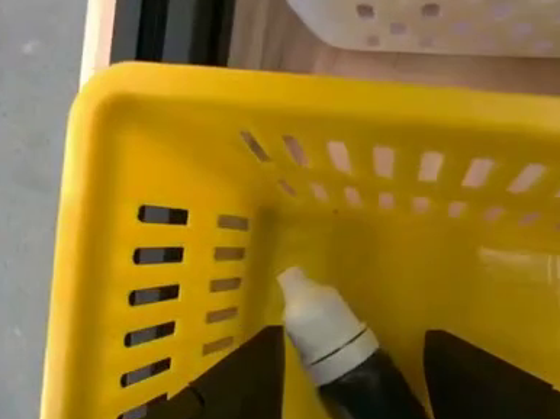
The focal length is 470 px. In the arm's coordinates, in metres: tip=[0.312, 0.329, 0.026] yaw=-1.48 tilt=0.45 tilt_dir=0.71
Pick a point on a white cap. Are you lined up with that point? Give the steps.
White cap: pixel (327, 328)
Going straight down, the gripper lands at: (356, 347)
Offset right in the picture: about -0.002 m
Offset up in the picture: about 0.006 m
Picture right, in the arm's axes = (cos(yaw), sin(yaw)) = (cos(-1.48), sin(-1.48)) = (0.091, -0.996)
Picture up, in the arm's axes = (-sin(yaw), cos(yaw)) = (0.996, 0.091)
Move = offset right * picture right + offset up * picture up = -0.002 * (0.091, -0.996) + 0.006 * (0.996, 0.091) = (0.006, 0.003) m
Target = tip + move = (0.312, 0.329) + (0.006, 0.003) = (0.318, 0.332) m
Distance to move = sqrt(0.006^2 + 0.003^2) = 0.007 m
Lined up (within 0.02 m)? 0.007 < 0.02, so yes
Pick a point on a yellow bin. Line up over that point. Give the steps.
Yellow bin: pixel (559, 186)
Going straight down, the gripper lands at: (356, 347)
Offset right in the picture: about 0.038 m
Offset up in the picture: about 0.030 m
Picture right, in the arm's axes = (cos(yaw), sin(yaw)) = (cos(-1.48), sin(-1.48)) = (0.091, -0.996)
Picture up, in the arm's axes = (-sin(yaw), cos(yaw)) = (0.996, 0.091)
Move = offset right * picture right + offset up * picture up = 0.038 * (0.091, -0.996) + 0.030 * (0.996, 0.091) = (0.033, -0.035) m
Target = tip + move = (0.312, 0.329) + (0.033, -0.035) = (0.345, 0.294) m
Distance to move = sqrt(0.033^2 + (-0.035)^2) = 0.048 m
Lined up before moving (within 0.02 m)? 0.048 >= 0.02, so no
